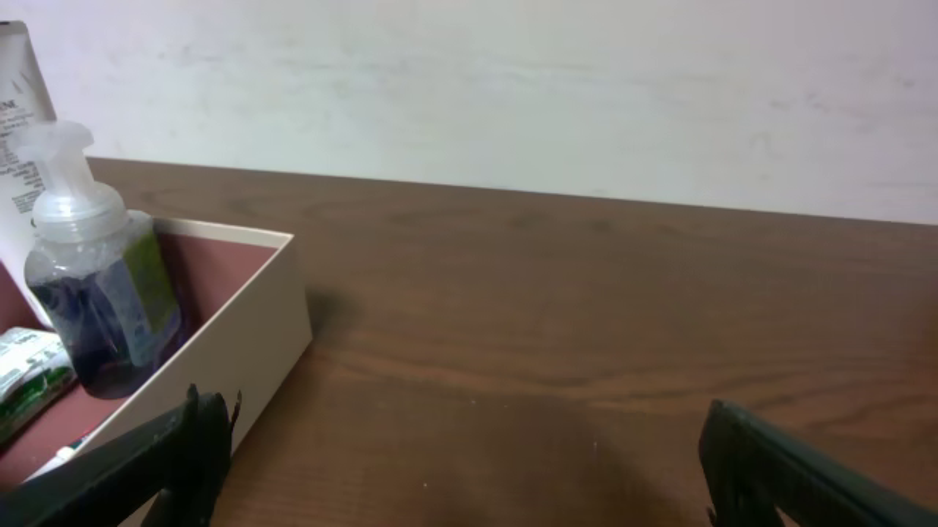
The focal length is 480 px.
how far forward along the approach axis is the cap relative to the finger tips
174 millimetres.
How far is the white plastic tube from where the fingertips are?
Distance is 341 millimetres.
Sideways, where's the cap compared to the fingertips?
It comes to 214 millimetres to the left.
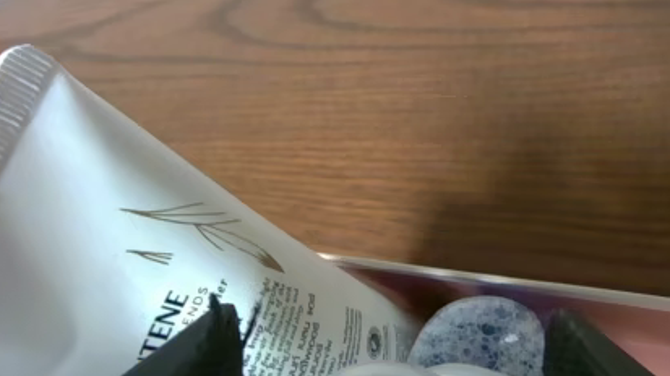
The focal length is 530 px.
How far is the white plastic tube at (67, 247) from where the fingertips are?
Distance is 56 millimetres.
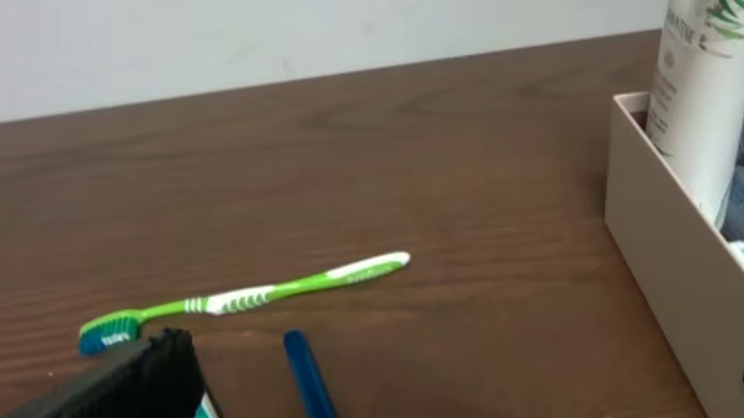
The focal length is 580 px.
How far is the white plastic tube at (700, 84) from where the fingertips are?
Distance is 210 millimetres.
